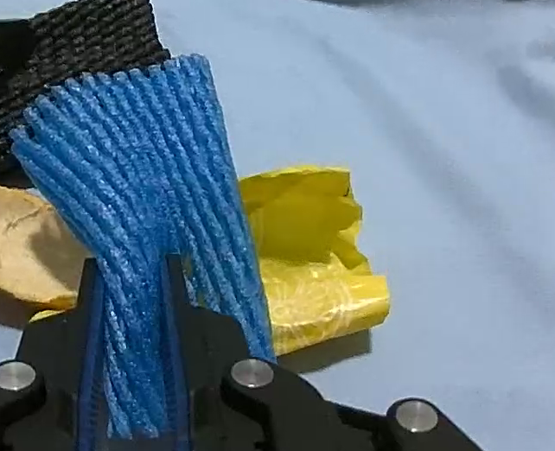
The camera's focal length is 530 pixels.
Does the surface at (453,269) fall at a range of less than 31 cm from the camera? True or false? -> true
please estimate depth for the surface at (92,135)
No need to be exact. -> 12 cm.
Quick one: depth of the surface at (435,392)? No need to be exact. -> It's about 14 cm away.
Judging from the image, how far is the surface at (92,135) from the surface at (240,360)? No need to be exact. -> Around 7 cm.
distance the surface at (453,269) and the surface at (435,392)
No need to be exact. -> It's about 4 cm.
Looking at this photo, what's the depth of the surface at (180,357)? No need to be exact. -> It's about 9 cm away.
